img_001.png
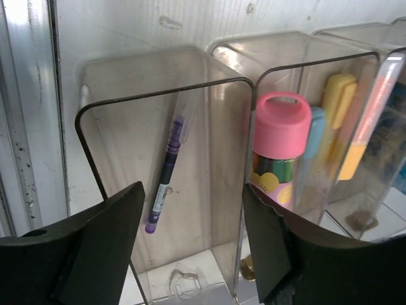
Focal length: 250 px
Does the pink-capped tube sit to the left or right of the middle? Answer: right
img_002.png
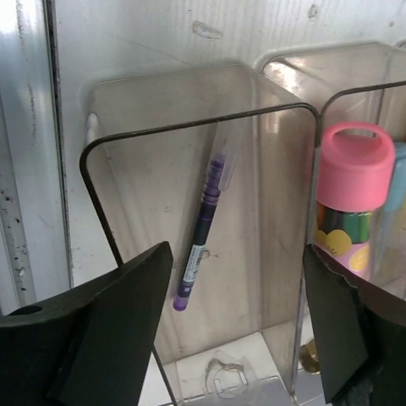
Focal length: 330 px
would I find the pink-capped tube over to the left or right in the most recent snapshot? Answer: right
